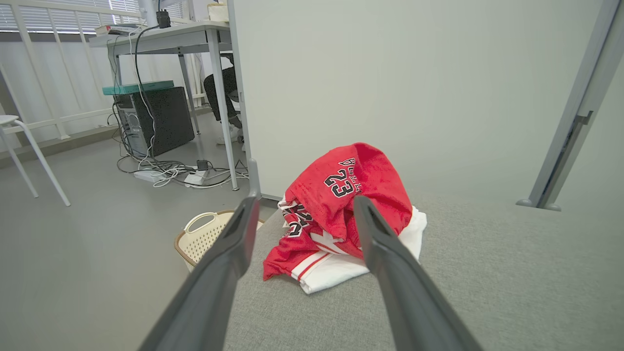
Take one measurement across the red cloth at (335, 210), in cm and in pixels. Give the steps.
True span ≈ 21.1 cm
Edges: (268, 255), (396, 171)
Apparent span = √((396 - 268)² + (255 - 171)²) = 153 px
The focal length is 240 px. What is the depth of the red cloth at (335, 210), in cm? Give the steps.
Distance from the camera = focal length · true span / apparent span = 240 · 21.1 / 153 = 33.1 cm
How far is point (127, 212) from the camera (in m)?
1.19
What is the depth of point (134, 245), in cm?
96.9
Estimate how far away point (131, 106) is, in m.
1.65
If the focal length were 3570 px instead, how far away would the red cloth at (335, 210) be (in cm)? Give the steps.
Distance from the camera = focal length · true span / apparent span = 3570 · 21.1 / 153 = 492.3 cm
